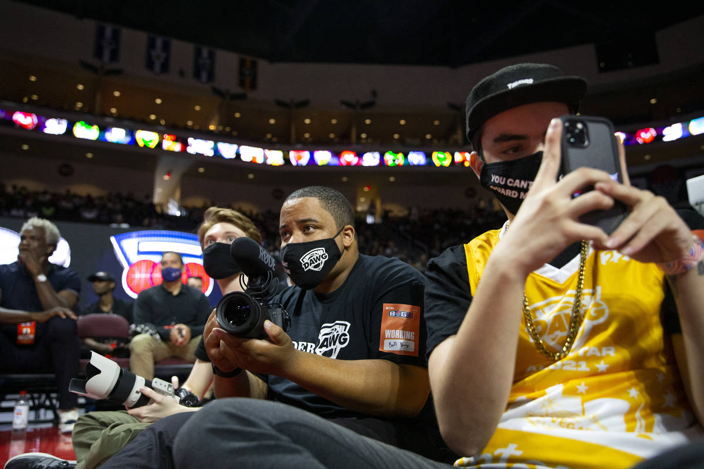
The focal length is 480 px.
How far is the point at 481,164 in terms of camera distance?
3.69 ft

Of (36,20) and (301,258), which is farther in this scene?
(36,20)

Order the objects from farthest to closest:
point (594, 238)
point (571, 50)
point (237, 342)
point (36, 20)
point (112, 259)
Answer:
point (571, 50) → point (36, 20) → point (112, 259) → point (237, 342) → point (594, 238)

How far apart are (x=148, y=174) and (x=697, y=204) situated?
22.4 m

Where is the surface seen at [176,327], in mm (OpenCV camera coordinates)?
(-1513, 801, 4105)

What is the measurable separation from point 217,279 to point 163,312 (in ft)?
7.40

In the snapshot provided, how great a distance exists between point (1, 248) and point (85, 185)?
1329 centimetres

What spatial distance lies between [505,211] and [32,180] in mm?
22347

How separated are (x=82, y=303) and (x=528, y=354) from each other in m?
9.31

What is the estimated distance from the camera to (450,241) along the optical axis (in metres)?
18.4

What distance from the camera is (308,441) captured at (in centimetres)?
76

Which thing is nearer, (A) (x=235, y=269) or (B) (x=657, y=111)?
(A) (x=235, y=269)

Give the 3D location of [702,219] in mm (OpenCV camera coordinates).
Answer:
(724, -31, 984)

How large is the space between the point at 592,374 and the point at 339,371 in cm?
64

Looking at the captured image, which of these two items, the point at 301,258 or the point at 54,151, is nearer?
the point at 301,258

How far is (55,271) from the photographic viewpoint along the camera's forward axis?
408cm

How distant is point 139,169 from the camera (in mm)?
21000

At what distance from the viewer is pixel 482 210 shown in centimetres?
2086

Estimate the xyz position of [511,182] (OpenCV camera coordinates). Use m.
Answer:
(0.34, -0.11, 1.01)

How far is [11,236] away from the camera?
8203 millimetres

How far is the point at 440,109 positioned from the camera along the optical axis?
73.4 feet

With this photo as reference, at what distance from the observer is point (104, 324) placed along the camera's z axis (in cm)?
458

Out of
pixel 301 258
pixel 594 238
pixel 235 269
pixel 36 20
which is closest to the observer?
pixel 594 238
